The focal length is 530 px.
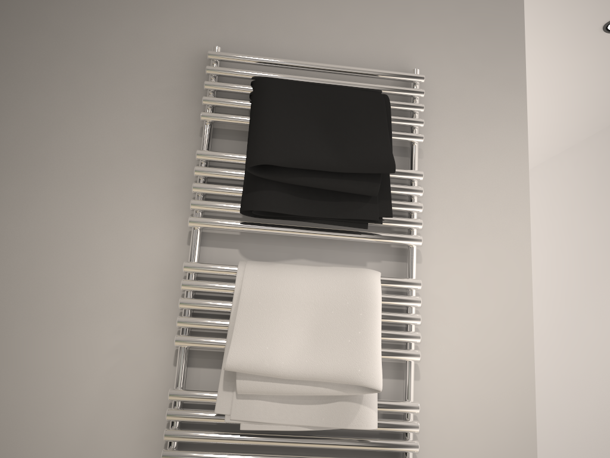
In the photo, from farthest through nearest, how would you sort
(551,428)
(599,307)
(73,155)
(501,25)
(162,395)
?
(551,428) → (599,307) → (501,25) → (73,155) → (162,395)

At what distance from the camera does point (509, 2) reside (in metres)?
1.27

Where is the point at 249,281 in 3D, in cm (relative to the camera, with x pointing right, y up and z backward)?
(-10, -13, -99)

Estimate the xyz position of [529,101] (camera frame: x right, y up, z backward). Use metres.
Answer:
(1.15, 0.56, -2.69)

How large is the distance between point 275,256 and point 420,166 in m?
0.37

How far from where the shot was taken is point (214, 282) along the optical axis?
39.9 inches

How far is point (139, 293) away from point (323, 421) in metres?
0.43

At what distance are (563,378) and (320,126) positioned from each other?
9.34ft

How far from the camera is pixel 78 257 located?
104 cm

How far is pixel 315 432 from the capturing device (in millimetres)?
1017

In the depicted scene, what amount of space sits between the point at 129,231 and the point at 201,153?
21cm

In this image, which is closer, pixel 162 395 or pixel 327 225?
pixel 162 395

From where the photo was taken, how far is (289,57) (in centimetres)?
118

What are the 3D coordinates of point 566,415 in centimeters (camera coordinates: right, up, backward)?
(153, -119, -309)

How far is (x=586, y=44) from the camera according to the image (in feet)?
7.09

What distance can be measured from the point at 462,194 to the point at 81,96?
84 cm

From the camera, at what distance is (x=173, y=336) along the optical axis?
1.03m

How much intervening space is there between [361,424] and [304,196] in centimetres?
43

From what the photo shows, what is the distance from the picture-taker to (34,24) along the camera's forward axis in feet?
3.71

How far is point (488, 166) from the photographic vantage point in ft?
3.85

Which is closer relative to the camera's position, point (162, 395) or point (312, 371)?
point (312, 371)

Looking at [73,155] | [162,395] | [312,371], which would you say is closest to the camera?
[312,371]

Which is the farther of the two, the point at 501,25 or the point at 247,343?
the point at 501,25
